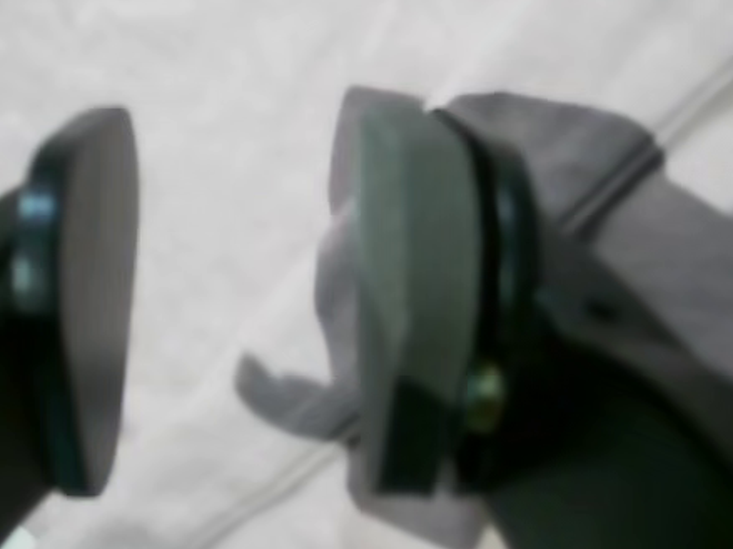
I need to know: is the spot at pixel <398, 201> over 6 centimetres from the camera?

Yes

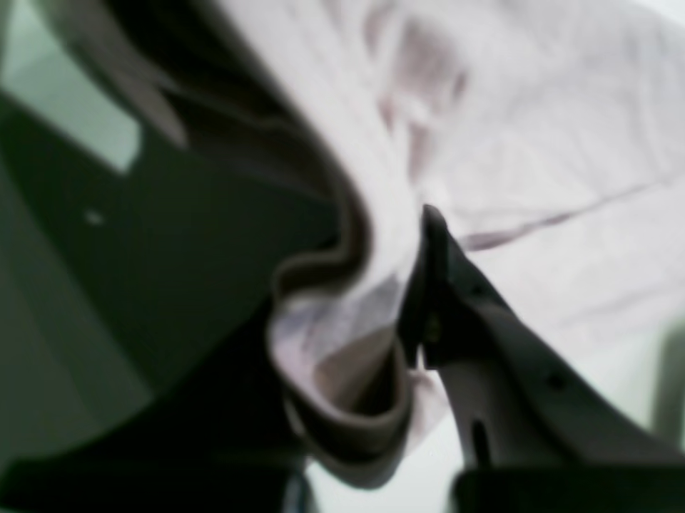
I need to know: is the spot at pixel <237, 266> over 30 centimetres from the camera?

No

